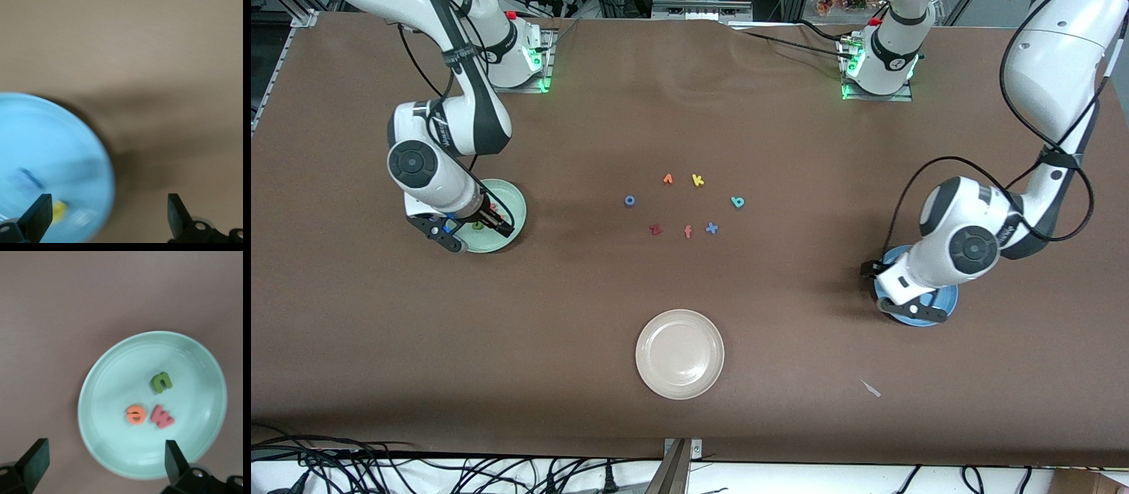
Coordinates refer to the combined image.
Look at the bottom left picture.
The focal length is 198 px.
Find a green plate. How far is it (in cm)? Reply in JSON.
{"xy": [109, 376], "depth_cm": 25.4}
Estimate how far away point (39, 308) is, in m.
0.232
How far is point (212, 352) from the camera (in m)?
0.282
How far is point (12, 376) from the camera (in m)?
0.240
